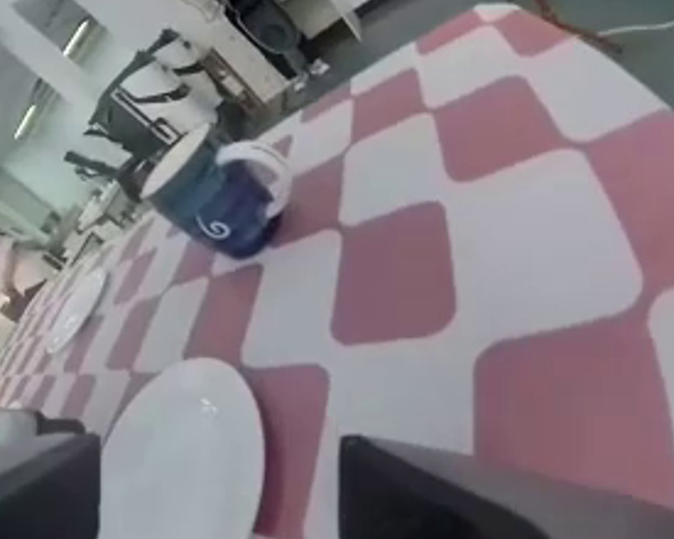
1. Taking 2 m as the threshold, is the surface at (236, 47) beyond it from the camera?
yes
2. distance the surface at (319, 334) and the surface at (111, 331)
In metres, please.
About 0.285 m.
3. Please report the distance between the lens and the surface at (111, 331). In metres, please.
The camera is 0.354 m from the surface at (111, 331).
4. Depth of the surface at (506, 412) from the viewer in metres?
Its depth is about 0.129 m.
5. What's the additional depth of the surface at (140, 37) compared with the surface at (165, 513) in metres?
Roughly 2.756 m.
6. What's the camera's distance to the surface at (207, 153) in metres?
It's roughly 0.220 m from the lens.
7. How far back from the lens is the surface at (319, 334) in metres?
Estimated at 0.199 m.
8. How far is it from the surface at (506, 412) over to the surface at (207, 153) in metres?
I'd say 0.209 m.
